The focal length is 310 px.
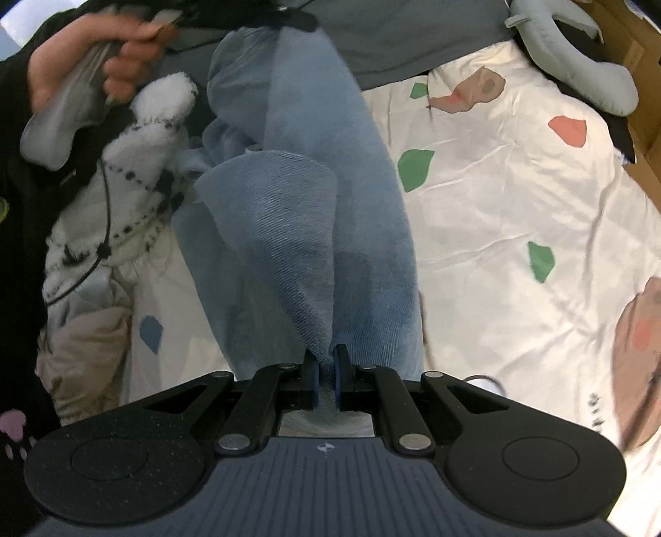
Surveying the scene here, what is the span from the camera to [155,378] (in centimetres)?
36.3

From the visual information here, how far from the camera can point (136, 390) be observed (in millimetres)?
363

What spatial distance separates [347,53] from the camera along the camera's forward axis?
440 millimetres

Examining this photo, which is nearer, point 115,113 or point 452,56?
point 115,113

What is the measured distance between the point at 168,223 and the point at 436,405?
20.46 inches

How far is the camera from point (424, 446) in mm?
55

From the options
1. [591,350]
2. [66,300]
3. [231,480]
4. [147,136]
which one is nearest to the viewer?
[231,480]

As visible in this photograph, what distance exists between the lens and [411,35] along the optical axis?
0.407 meters

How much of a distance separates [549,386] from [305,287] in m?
0.292

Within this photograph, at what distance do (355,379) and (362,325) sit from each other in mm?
53

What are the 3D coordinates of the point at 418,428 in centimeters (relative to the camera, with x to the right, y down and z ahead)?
(2.0, 3.3, 6.2)

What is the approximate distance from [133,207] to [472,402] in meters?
0.472

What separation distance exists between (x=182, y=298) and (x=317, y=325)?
0.358 m

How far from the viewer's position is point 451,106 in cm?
43.5

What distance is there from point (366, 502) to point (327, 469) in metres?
0.011

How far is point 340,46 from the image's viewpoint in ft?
1.413

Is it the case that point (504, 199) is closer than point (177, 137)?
Yes

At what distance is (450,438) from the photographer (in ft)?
0.209

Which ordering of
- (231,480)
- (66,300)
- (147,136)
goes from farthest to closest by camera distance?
1. (147,136)
2. (66,300)
3. (231,480)

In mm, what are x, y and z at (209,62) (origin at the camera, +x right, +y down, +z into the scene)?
(-221, -406, 428)

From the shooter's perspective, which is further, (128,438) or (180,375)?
(180,375)

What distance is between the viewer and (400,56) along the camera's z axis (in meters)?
0.445

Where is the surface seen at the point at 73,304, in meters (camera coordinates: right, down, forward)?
(-0.380, 0.032, 0.340)
